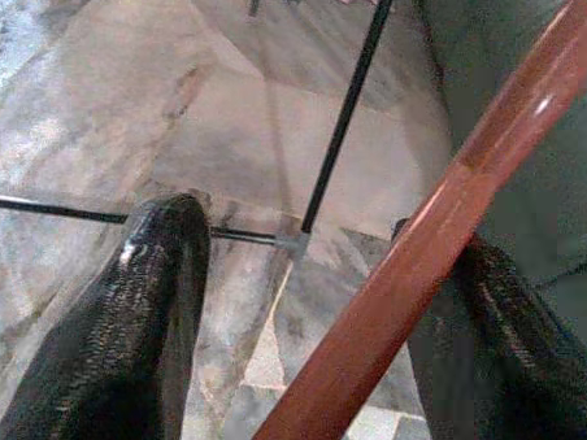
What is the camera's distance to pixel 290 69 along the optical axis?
111.9 cm

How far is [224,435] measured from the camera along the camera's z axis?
745mm

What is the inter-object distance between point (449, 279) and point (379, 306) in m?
0.013

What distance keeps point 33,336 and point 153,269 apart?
771 mm

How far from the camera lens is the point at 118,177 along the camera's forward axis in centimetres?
88.6

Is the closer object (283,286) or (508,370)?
(508,370)

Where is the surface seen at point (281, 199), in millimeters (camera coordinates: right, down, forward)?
(-23, -38, 957)

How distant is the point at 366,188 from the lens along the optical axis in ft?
3.345

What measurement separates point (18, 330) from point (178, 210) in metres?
0.765

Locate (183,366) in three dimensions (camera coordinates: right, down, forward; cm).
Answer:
(-1.6, 2.1, 7.5)

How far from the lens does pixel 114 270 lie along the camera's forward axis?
0.222 feet

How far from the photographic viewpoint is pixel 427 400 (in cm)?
8.4

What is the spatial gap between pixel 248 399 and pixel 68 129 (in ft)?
1.805

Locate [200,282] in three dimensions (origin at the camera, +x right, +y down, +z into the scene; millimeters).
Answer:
(-16, 11, 92)

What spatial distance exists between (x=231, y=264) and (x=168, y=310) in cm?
81.3

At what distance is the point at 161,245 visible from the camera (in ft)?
0.238

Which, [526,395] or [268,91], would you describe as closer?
[526,395]

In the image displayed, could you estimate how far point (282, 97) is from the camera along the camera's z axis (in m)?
1.075

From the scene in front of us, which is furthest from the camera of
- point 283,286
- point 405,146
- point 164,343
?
point 405,146

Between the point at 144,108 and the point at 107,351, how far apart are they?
38.22 inches

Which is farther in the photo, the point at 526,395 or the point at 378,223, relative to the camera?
the point at 378,223

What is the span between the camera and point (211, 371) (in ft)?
2.563

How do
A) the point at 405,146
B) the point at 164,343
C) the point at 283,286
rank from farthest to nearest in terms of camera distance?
the point at 405,146 > the point at 283,286 > the point at 164,343
